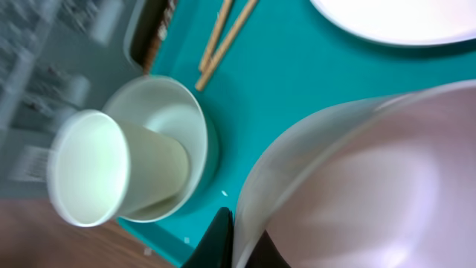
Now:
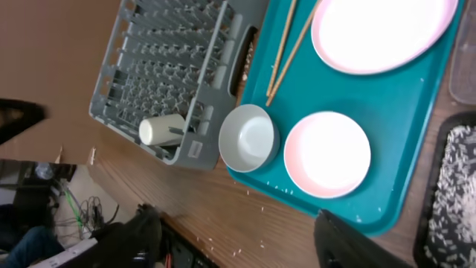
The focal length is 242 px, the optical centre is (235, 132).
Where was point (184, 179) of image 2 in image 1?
[38, 210]
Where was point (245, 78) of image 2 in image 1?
[162, 33]
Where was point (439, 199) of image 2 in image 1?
out of view
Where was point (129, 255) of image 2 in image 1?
on the gripper
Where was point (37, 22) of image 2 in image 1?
out of view
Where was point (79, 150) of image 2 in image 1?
out of view
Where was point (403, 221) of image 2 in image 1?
out of view
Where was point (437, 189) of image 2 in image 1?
out of view
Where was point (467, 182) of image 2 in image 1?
out of view
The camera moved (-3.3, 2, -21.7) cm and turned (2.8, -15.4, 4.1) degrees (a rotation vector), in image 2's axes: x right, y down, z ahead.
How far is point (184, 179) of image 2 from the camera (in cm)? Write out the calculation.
Match in image 1: (38, 210)
Lens distortion: small
Corrected for the turn = (38, 210) rotated by (-2.8, 15.4, -4.1) degrees = (132, 220)
Disparity in x = 132 - 184 = -52 px
Pixels from centre = 132 - 235 = -103 px
Depth = (focal length * move right - pixels from centre * move ahead) / disparity = (242 * (-3.3) - (-103) * (-21.7)) / (-52) = (-798.6 - 2235.1) / (-52) = -3033.7 / (-52) = 58.3 cm
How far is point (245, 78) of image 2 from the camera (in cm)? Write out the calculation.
Match in image 1: (162, 33)
Lens distortion: small
Corrected for the turn = (162, 33) rotated by (-2.8, 15.4, -4.1) degrees = (224, 54)
Disparity in y = 54 - 78 = -24 px
Pixels from centre = 54 - 132 = -78 px
Depth = (focal length * move down - pixels from centre * move ahead) / disparity = (242 * 2 - (-78) * (-21.7)) / (-24) = (484 - 1692.6) / (-24) = -1208.6 / (-24) = 50.4 cm
